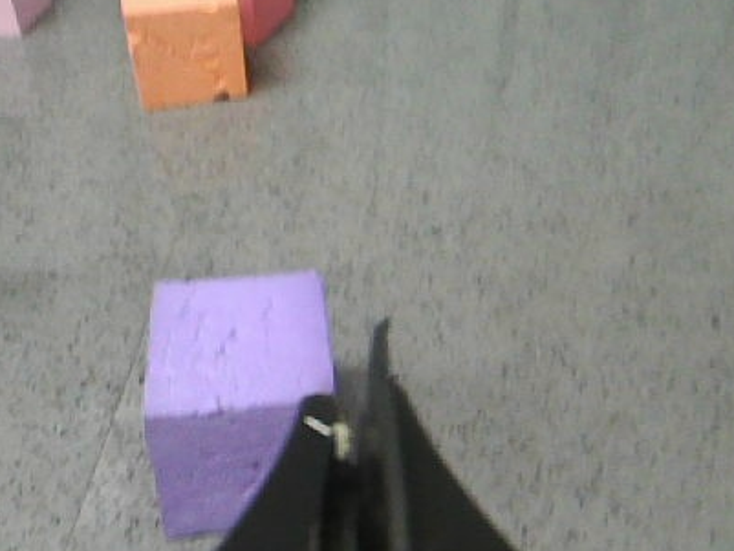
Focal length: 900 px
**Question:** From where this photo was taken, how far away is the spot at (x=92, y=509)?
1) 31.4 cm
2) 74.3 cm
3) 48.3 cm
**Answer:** 1

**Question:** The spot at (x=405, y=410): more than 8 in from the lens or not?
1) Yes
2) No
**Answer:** 2

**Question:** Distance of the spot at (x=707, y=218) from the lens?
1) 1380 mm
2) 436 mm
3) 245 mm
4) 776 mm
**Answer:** 2

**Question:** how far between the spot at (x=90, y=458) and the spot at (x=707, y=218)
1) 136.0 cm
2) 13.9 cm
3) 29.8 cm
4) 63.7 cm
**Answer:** 3

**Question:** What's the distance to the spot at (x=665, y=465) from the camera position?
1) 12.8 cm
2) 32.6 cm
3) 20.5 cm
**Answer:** 2

